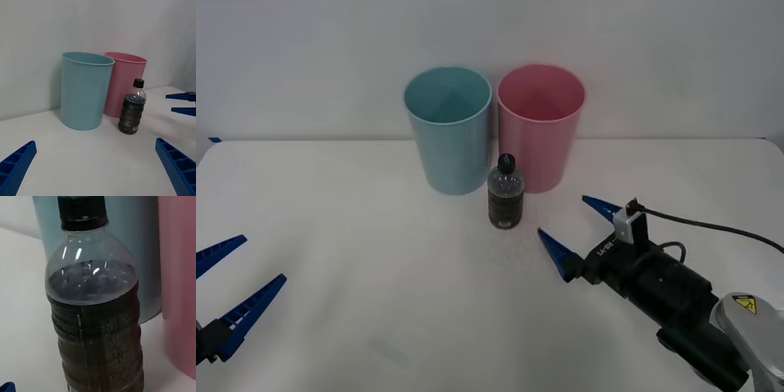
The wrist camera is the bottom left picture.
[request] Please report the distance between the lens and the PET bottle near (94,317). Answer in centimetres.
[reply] 21.4 cm
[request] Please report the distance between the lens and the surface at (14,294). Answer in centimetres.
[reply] 48.0 cm
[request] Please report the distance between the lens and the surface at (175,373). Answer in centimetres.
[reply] 30.2 cm
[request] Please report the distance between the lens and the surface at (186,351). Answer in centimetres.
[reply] 28.6 cm
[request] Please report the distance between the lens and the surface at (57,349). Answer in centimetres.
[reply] 35.8 cm
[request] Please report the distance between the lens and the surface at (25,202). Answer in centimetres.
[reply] 66.2 cm
